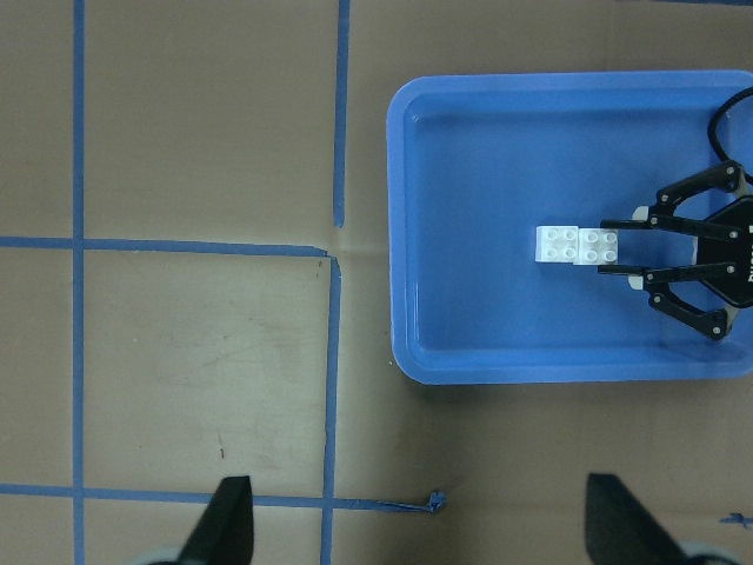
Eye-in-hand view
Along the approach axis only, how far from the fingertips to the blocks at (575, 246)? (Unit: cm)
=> 32.7
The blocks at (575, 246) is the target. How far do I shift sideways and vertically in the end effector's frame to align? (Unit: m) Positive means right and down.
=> +0.160, -0.057
